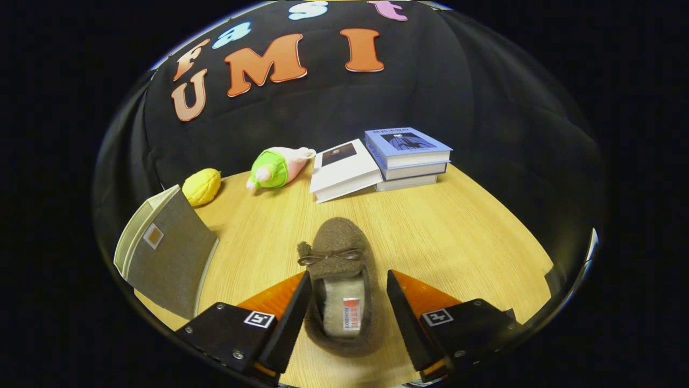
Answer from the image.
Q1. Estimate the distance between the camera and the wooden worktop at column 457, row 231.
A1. The depth is 25.6 cm.

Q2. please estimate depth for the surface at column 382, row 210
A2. Roughly 33.9 cm.

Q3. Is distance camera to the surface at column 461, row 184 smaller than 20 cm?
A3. no

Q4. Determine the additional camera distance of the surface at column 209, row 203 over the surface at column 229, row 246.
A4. I'd say 18.5 cm.

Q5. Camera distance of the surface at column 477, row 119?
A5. It's 58.4 cm away.

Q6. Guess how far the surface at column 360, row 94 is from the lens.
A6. About 57.5 cm from the camera.

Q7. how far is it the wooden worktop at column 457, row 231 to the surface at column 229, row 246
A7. The distance is about 45.0 cm.

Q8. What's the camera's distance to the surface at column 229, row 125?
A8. Looks like 57.6 cm.

